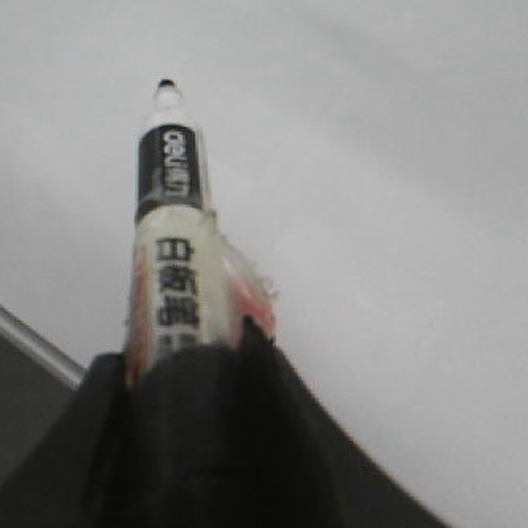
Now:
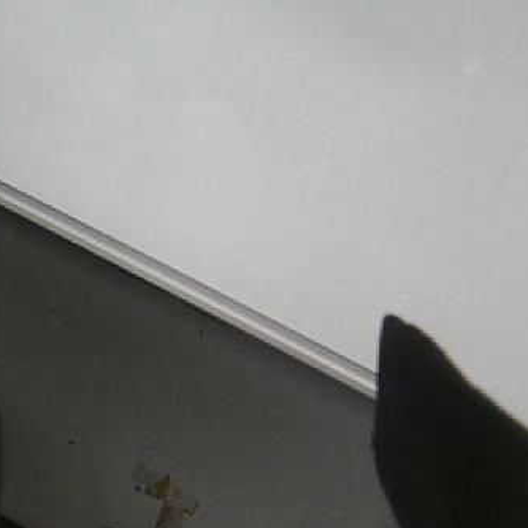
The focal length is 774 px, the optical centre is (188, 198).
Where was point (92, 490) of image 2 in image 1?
out of view
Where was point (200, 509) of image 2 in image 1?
out of view
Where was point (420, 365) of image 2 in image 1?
on the gripper
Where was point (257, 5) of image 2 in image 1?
[429, 210]
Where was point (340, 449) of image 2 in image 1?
out of view
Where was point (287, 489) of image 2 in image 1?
out of view
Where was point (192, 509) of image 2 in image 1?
out of view
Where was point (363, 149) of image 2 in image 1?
out of view
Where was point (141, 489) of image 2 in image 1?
out of view
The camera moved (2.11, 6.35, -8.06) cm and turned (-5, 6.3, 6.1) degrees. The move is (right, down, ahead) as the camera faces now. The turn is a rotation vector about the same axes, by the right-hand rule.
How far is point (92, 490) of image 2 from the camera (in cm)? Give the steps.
Match in image 1: out of view, so can't triangulate
Estimated depth ≈ 97.3 cm
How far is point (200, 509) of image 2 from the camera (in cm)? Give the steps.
Match in image 1: out of view, so can't triangulate
Estimated depth ≈ 97.1 cm
